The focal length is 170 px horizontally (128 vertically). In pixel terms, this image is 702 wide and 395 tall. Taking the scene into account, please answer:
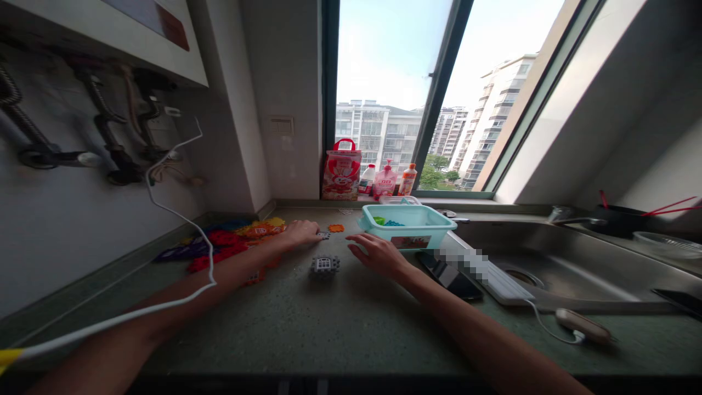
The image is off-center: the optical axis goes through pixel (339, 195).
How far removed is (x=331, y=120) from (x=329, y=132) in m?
0.06

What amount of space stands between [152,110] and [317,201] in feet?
1.96

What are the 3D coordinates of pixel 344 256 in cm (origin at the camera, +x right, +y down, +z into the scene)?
(1.3, 22.7, 47.4)

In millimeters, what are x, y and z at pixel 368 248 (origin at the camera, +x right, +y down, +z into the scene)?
(64, 154, 371)

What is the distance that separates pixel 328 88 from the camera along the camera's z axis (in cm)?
65.7

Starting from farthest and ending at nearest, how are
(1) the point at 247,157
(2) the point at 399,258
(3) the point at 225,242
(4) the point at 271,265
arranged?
1. (1) the point at 247,157
2. (3) the point at 225,242
3. (4) the point at 271,265
4. (2) the point at 399,258

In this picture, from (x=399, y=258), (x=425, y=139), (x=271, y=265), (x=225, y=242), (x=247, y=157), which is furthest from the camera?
(x=425, y=139)

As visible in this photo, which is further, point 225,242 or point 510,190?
point 510,190

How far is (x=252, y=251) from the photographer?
34.1cm

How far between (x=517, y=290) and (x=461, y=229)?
0.47 m

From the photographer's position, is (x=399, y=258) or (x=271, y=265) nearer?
(x=399, y=258)

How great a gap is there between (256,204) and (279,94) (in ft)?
2.24

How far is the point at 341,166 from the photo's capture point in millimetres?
689

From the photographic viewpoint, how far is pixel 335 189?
751 mm

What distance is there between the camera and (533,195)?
786 mm

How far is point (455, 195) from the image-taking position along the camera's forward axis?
91.9cm

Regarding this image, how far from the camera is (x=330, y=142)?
76.7cm

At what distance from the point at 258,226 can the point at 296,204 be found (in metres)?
0.24

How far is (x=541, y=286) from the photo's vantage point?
60.0 cm

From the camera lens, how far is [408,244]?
18.89 inches

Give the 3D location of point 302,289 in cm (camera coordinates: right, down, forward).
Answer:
(-8.0, 26.7, 36.3)

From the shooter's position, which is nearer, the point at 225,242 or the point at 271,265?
the point at 271,265

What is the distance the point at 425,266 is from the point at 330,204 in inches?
19.34
